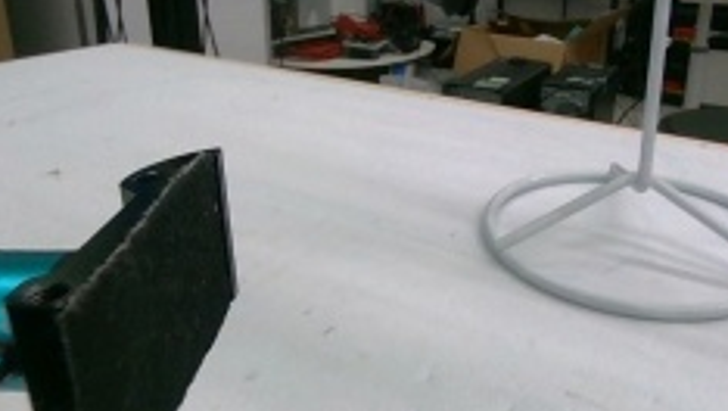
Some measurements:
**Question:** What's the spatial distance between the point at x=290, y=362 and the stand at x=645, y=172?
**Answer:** 6.5 inches

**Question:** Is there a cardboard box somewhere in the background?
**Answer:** Yes, there is a cardboard box in the background.

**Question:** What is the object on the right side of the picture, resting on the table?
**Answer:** It is a wire stand with a round base and an upright rod.

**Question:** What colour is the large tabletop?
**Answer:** The tabletop is white.

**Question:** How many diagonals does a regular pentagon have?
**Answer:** Five diagonals

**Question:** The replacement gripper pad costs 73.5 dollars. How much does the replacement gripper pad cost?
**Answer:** The replacement gripper pad costs 73.5 dollars.

